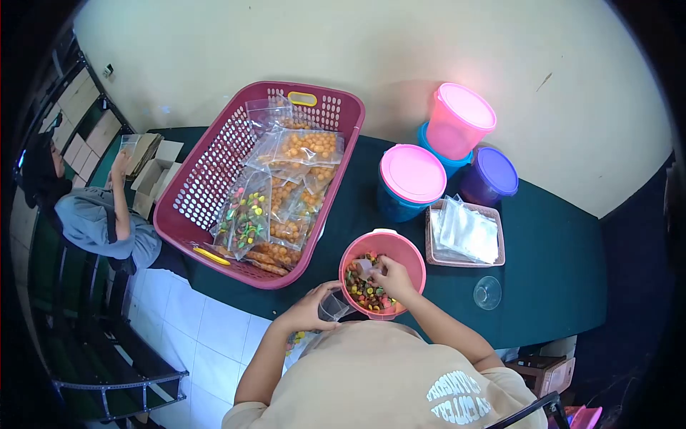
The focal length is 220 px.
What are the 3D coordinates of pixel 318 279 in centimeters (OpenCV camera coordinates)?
(-8.8, 19.4, 66.7)

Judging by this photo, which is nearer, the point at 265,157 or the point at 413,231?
the point at 265,157

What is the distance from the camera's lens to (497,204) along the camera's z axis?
0.774m

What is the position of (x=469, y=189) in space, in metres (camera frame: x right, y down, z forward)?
(0.512, -0.120, 0.808)

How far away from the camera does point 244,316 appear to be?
4.230 feet

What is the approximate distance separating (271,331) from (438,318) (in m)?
0.339

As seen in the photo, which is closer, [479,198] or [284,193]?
[284,193]

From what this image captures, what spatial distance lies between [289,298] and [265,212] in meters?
0.275

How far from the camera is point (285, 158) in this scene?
618mm

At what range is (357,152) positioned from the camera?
834 millimetres

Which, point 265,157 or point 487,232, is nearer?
point 265,157

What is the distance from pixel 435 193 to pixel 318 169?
13.97 inches

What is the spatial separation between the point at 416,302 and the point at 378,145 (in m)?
0.611

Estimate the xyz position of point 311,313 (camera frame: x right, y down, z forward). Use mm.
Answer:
(-72, 195, 414)

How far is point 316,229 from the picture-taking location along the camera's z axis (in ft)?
1.364

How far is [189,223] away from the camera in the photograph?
520mm

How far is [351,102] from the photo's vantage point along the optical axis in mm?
566

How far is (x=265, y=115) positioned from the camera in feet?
2.229

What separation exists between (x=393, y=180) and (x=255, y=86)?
21.07 inches

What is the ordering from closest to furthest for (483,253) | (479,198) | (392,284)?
(392,284) → (483,253) → (479,198)

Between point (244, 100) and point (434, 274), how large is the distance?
88.5 centimetres

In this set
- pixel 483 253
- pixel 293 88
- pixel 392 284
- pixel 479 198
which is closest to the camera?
pixel 392 284

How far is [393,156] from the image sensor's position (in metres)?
0.627
